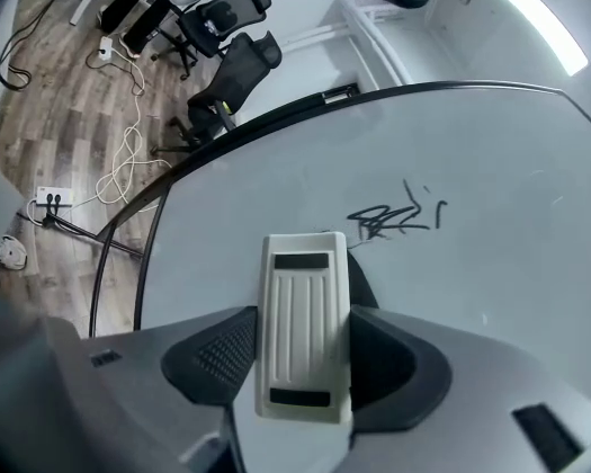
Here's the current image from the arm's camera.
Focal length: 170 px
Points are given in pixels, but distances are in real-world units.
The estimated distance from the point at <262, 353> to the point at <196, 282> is 12.3 centimeters.
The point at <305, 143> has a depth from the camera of 18.3 centimeters.
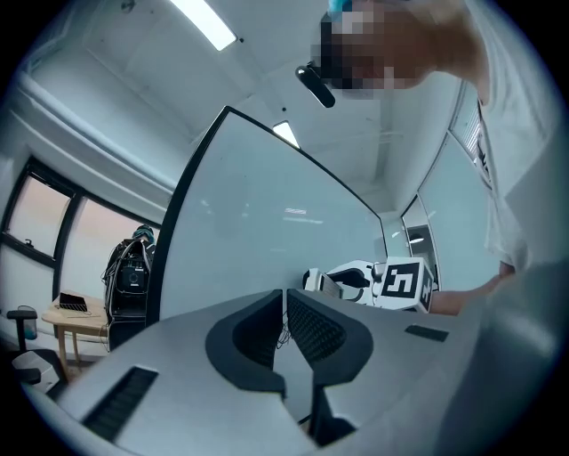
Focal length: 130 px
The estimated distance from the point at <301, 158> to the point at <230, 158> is 26.0 centimeters.
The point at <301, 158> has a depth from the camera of 43.3 centimeters.
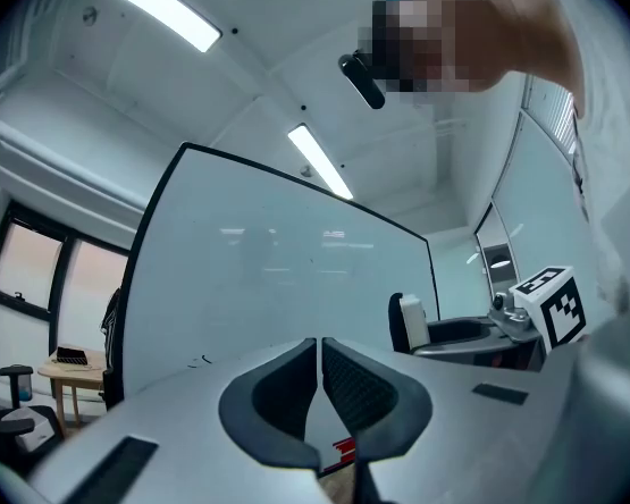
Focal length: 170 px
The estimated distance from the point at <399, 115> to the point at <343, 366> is 237.9 centimeters.
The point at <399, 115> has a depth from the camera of 154.3 centimeters.
